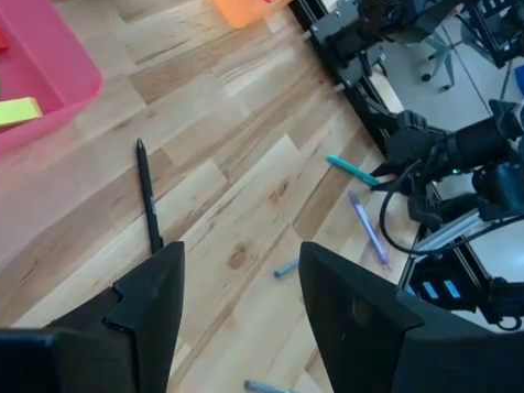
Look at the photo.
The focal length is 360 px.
lateral correction for the yellow eraser:
Left
the yellow eraser up/down from approach axis (gripper frame):
Up: 2.0 centimetres
the yellow eraser distance to camera:
29.8 centimetres
